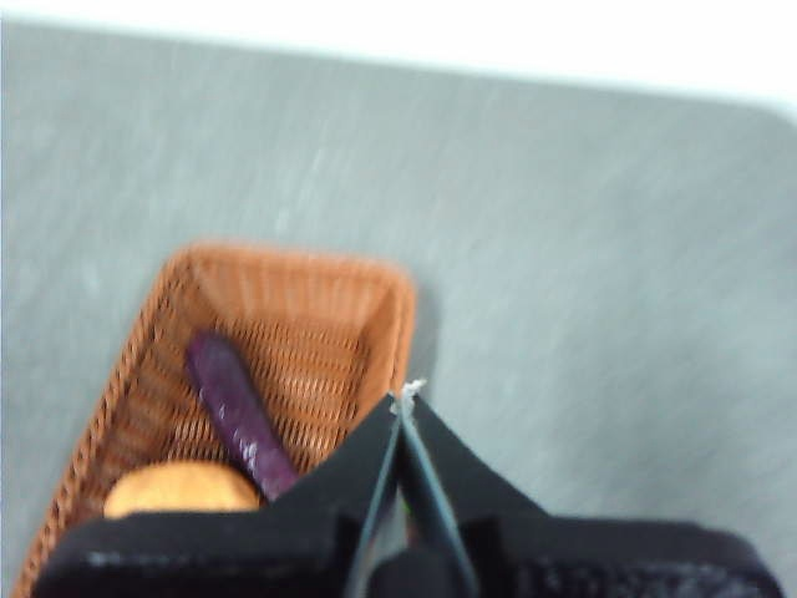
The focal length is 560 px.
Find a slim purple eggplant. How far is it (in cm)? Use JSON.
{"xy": [217, 370], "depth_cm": 39.6}
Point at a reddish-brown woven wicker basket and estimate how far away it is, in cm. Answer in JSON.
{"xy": [319, 324], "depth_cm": 47.0}
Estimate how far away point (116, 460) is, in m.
0.367
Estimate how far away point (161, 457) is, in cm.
40.0
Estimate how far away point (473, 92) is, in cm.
66.0
